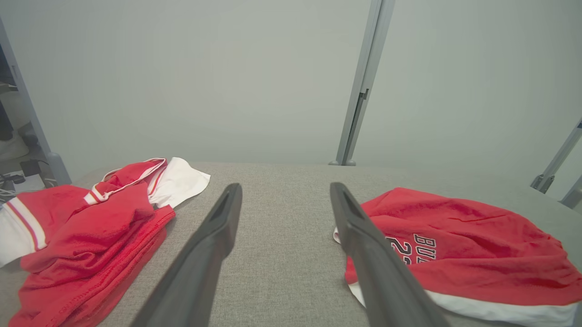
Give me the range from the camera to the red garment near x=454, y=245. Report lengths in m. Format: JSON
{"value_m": 0.263}

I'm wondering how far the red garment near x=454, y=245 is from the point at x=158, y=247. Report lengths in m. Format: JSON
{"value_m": 0.356}

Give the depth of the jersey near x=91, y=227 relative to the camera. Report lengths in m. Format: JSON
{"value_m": 0.220}

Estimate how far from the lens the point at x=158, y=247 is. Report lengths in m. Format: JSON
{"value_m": 0.266}

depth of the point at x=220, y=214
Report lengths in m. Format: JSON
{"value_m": 0.086}

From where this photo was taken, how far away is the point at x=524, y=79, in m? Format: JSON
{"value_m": 0.760}

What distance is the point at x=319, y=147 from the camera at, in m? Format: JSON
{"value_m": 0.811}

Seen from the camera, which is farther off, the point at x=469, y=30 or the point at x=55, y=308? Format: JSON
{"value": "point at x=469, y=30"}

